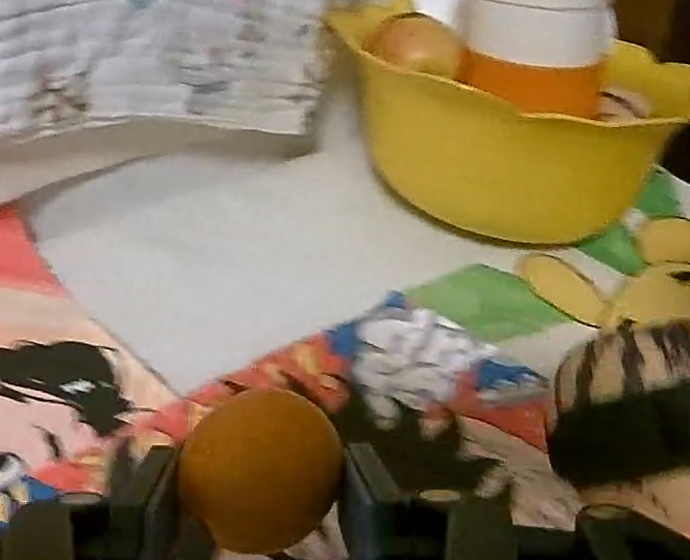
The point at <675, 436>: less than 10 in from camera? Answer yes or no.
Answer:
yes
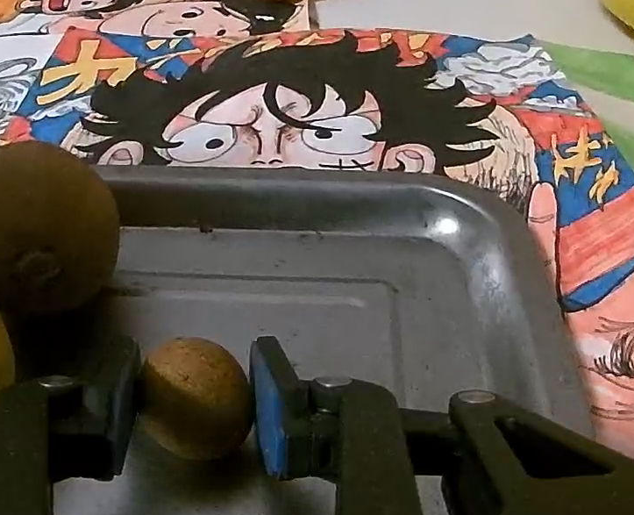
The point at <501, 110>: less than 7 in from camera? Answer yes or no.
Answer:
no
